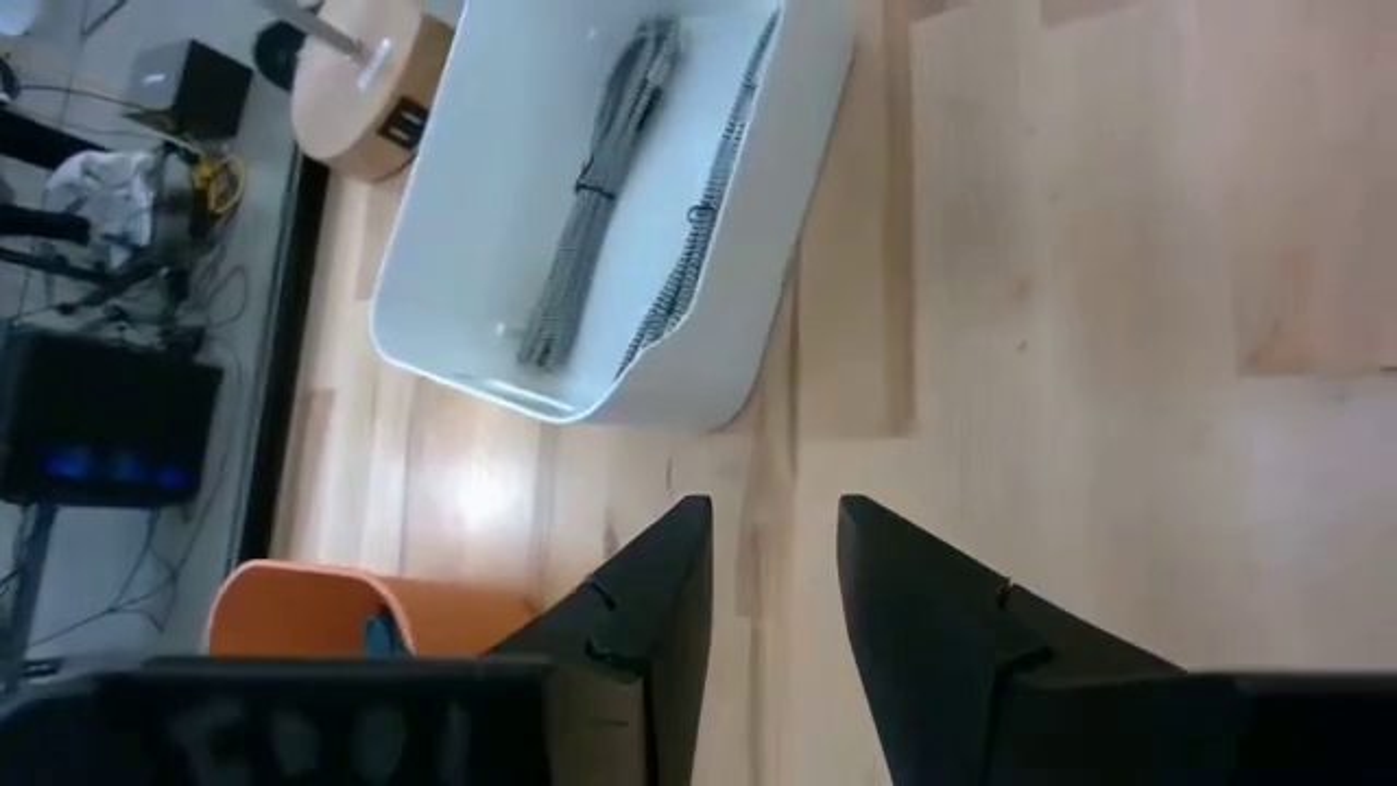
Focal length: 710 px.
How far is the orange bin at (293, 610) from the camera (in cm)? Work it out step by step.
Actual size ≈ 13.8 cm
Opposite edges: (212, 609), (529, 609)
Size in the image = 529 - 212 = 317 px
Depth = focal length · actual size / size in the image = 710 · 13.8 / 317 = 30.9 cm
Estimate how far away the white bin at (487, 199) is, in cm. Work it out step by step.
Actual size ≈ 15.1 cm
Opposite edges: (429, 130), (792, 240)
Size in the image = √((792 - 429)² + (240 - 130)²) = 379 px
Depth = focal length · actual size / size in the image = 710 · 15.1 / 379 = 28.3 cm
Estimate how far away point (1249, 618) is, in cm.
17.8
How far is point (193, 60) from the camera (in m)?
2.598
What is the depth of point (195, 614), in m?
2.267
